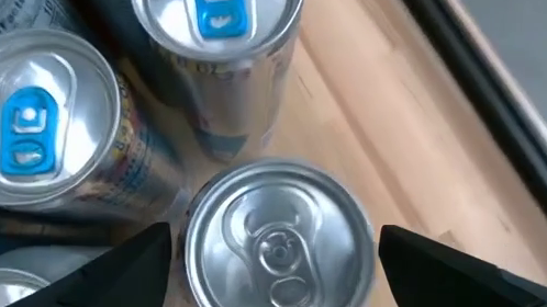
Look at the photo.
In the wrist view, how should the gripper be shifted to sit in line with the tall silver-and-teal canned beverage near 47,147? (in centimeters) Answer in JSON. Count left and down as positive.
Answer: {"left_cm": 6.5, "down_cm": -2.9}
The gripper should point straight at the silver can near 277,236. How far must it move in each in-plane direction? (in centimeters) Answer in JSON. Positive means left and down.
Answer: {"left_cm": 0.3, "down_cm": -0.3}
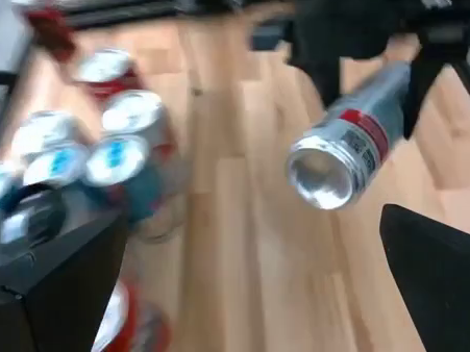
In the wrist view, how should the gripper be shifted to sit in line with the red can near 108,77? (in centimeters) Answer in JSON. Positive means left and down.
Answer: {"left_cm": 11.9, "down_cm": -2.4}
